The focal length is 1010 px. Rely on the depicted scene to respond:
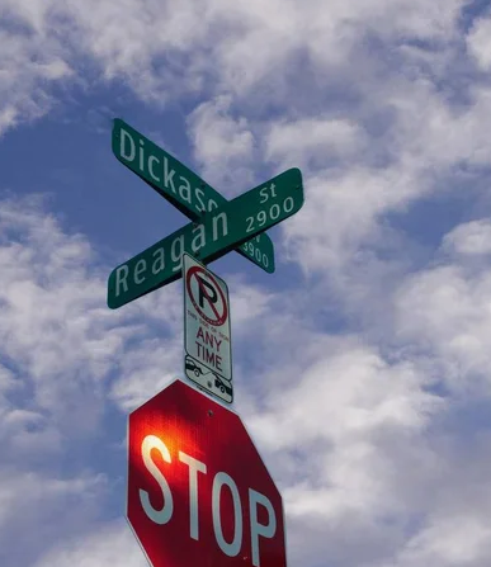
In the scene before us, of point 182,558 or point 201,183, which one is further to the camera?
point 201,183

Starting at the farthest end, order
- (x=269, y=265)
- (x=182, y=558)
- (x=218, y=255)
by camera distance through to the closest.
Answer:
(x=269, y=265) → (x=218, y=255) → (x=182, y=558)

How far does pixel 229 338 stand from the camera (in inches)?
231

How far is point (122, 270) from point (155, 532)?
2.57m

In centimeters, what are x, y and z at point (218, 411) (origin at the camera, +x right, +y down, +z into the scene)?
(-14, 67, 530)

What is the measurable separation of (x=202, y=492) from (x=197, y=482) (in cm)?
5

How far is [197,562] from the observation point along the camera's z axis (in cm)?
458

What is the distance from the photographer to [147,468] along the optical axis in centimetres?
458

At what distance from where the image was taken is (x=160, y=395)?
492 centimetres

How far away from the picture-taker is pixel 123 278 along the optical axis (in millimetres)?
6636

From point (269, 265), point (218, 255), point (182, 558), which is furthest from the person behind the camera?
point (269, 265)

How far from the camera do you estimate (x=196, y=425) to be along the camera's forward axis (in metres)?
5.06

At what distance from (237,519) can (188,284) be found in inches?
55.6

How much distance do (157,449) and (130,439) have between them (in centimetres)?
18

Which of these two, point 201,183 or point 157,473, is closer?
point 157,473

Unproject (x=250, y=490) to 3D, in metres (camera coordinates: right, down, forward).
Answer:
(0.03, 1.06, 5.18)

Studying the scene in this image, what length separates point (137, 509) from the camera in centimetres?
440

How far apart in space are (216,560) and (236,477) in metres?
0.53

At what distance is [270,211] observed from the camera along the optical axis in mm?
6166

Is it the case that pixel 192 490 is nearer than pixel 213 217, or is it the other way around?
pixel 192 490

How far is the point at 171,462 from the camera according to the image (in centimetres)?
475

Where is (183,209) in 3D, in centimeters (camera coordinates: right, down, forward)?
(-40, -47, 655)

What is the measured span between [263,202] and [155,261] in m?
0.81
